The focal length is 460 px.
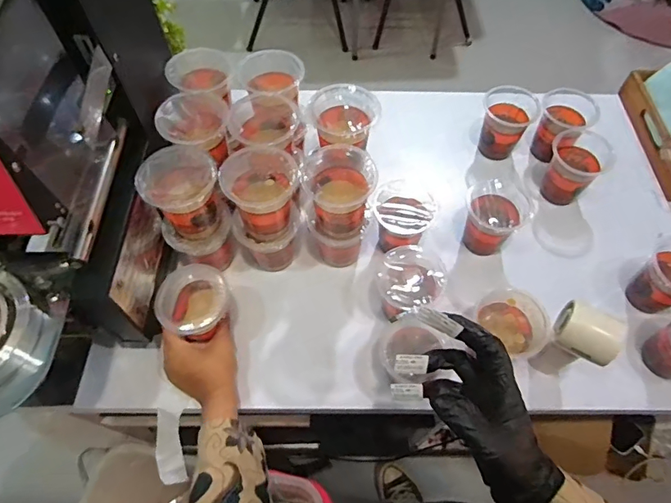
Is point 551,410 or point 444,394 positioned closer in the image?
point 444,394

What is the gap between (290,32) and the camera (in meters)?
2.187

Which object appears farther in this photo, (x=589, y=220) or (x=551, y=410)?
(x=589, y=220)

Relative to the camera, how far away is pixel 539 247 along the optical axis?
28.43 inches

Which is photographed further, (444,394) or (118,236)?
(118,236)

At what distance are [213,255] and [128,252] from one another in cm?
15.9

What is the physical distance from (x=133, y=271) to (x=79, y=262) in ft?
0.290

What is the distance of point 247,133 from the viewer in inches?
22.83

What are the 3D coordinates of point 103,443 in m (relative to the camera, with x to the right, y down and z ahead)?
(-0.659, 0.547, 1.323)

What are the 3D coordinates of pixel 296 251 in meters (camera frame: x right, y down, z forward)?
(-0.061, 0.001, 0.713)

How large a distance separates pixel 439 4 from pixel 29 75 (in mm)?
2153

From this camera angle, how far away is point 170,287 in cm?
57.6

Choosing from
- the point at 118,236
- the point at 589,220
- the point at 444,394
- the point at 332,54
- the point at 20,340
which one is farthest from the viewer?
the point at 332,54

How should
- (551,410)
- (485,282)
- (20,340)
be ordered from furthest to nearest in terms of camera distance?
(485,282) > (551,410) > (20,340)

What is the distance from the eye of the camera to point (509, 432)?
1.223 feet

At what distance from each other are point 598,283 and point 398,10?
1.908 meters

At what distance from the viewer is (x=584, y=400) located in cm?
60.8

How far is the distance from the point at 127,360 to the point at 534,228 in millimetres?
653

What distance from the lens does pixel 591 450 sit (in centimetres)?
82.6

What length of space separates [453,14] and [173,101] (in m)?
1.958

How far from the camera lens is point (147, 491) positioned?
0.816m

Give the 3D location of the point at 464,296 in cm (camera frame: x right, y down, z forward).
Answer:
(19.4, 6.8, 68.4)

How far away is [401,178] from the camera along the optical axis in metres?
0.836
